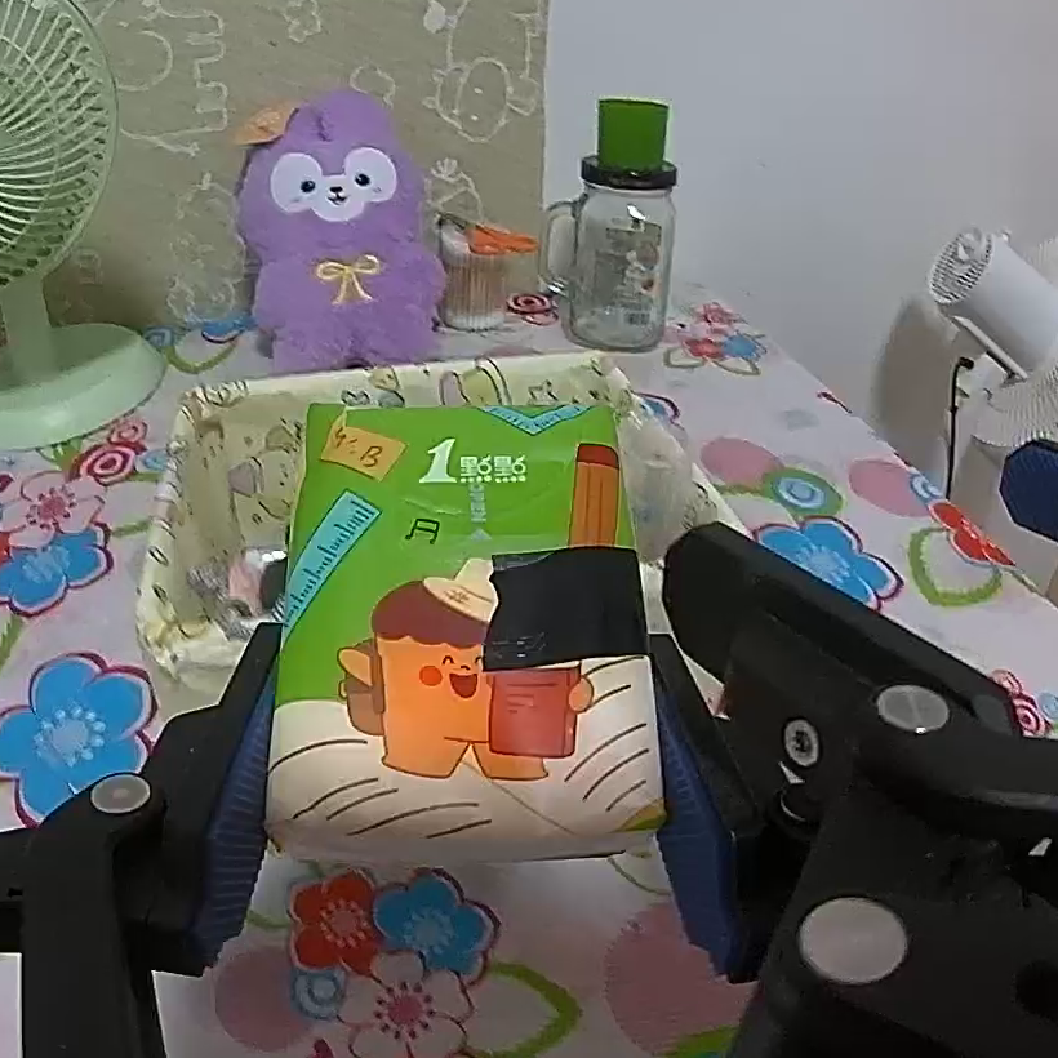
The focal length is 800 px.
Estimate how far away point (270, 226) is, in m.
0.54
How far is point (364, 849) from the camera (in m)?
0.09
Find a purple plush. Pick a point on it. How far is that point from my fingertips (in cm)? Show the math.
Where the fingertips would meet: pixel (457, 647), depth ≈ 13.1 cm
Purple plush: pixel (332, 199), depth ≈ 53.6 cm
Forward = object depth - fingertip depth = 53.6 - 13.1 = 40.5 cm
Right of the fingertips ≈ -8.9 cm
Down from the fingertips ≈ -20.4 cm
Straight-line distance = sqrt(forward^2 + right^2 + down^2) = sqrt(40.5^2 + (-8.9)^2 + (-20.4)^2) = 46.2 cm
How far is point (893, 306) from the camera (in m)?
0.82
